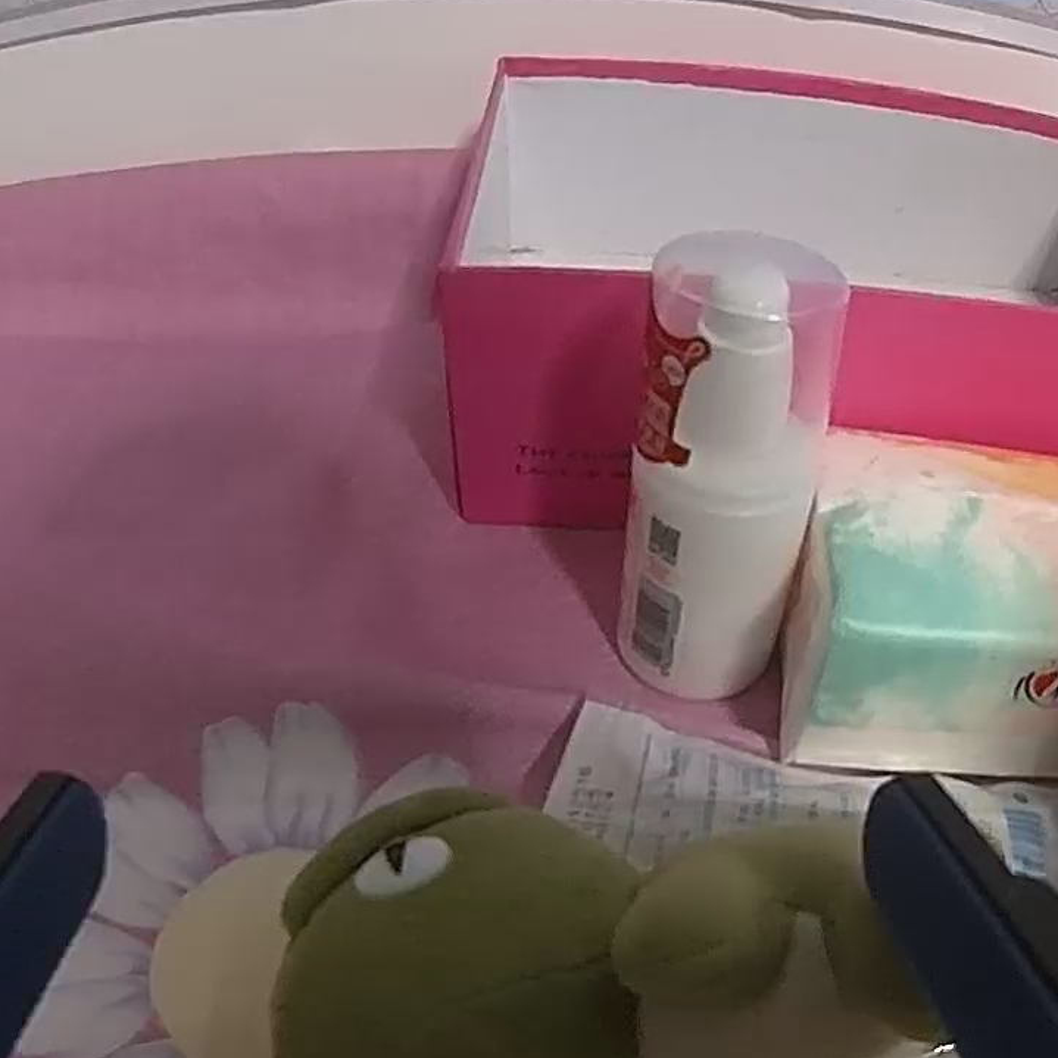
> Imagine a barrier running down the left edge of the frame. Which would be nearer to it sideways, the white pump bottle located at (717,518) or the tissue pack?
The white pump bottle.
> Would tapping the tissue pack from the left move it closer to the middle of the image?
No.
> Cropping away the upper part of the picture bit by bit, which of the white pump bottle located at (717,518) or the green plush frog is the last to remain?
The green plush frog.
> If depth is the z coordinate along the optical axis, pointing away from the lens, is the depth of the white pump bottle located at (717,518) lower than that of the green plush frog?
No.
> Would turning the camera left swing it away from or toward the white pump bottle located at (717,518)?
Away from.
